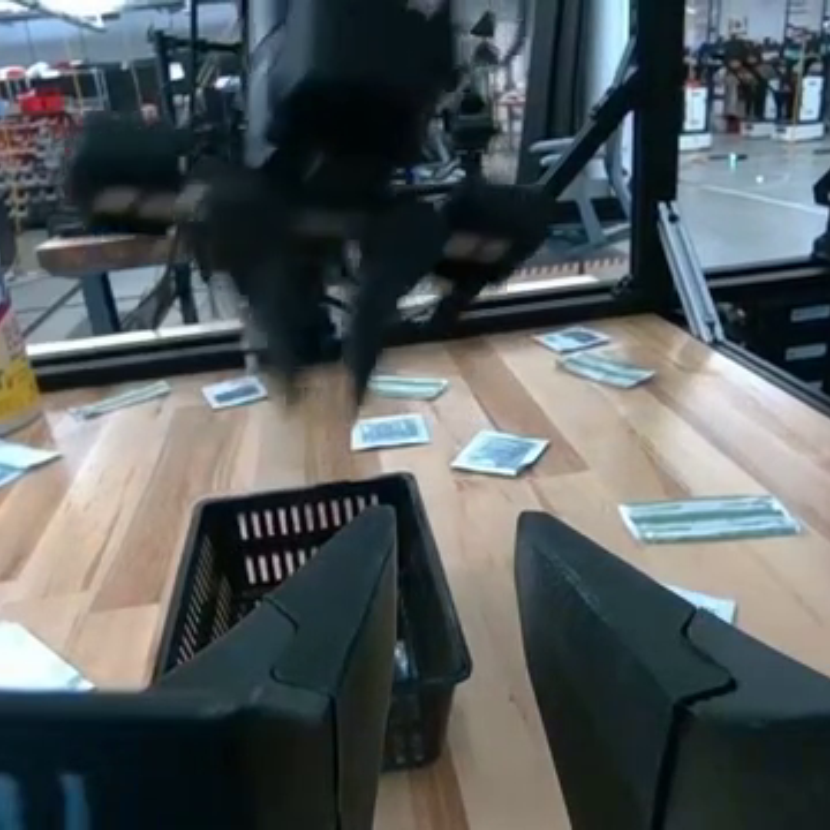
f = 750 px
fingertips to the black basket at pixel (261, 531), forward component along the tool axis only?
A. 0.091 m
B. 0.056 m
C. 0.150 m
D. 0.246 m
D
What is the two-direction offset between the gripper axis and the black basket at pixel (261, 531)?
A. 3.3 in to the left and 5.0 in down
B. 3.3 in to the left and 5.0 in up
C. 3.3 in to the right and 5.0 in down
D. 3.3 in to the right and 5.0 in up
A
